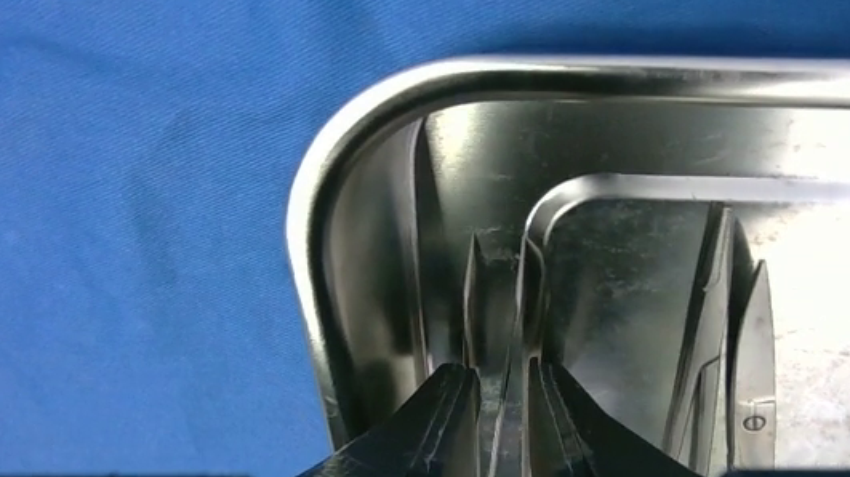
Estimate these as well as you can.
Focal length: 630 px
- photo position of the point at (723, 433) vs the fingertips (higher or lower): Lower.
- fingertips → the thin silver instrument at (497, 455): 1.1 inches.
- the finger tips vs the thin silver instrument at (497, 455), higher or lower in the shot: Higher.
